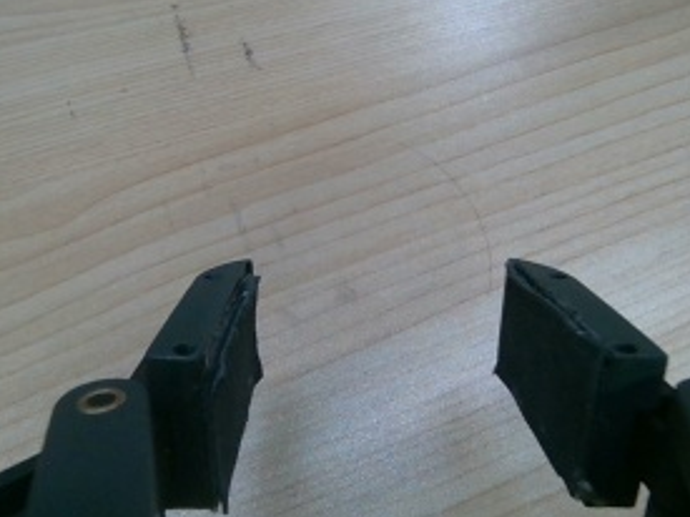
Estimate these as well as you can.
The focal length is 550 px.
**Question:** Is it the point at (x=31, y=1) or the point at (x=36, y=274) that's farther from the camera? Use a full sentence.
**Answer:** Depth comparison of the point at (x=31, y=1) and the point at (x=36, y=274): the farther is the point at (x=31, y=1).

**Question:** Is it the point at (x=345, y=96) or the point at (x=442, y=465) that's farther from the camera? Use a full sentence.
**Answer:** Depth comparison of the point at (x=345, y=96) and the point at (x=442, y=465): the farther is the point at (x=345, y=96).

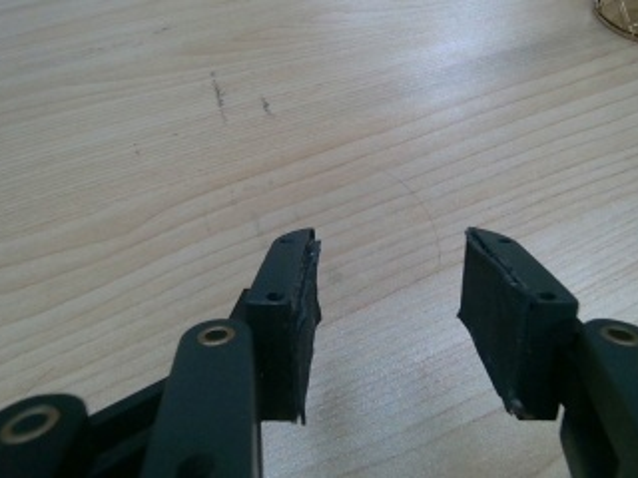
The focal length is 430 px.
**Question:** Is it the point at (x=284, y=331) or the point at (x=256, y=24) that's farther from the camera? Use a full sentence.
**Answer:** Depth comparison of the point at (x=284, y=331) and the point at (x=256, y=24): the farther is the point at (x=256, y=24).

**Question:** Is it the point at (x=294, y=154) or the point at (x=22, y=28) that's farther from the camera? Use a full sentence.
**Answer:** Depth comparison of the point at (x=294, y=154) and the point at (x=22, y=28): the farther is the point at (x=22, y=28).

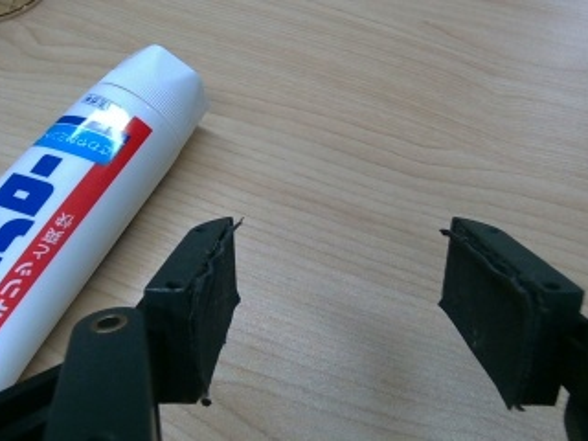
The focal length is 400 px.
**Question:** Is it the point at (x=342, y=173) or the point at (x=4, y=274) that's farther from the camera? Use a full sentence.
**Answer:** Depth comparison of the point at (x=342, y=173) and the point at (x=4, y=274): the farther is the point at (x=342, y=173).

**Question:** Is it the point at (x=335, y=39) or the point at (x=329, y=151) that's farther from the camera? Use a full sentence.
**Answer:** Depth comparison of the point at (x=335, y=39) and the point at (x=329, y=151): the farther is the point at (x=335, y=39).

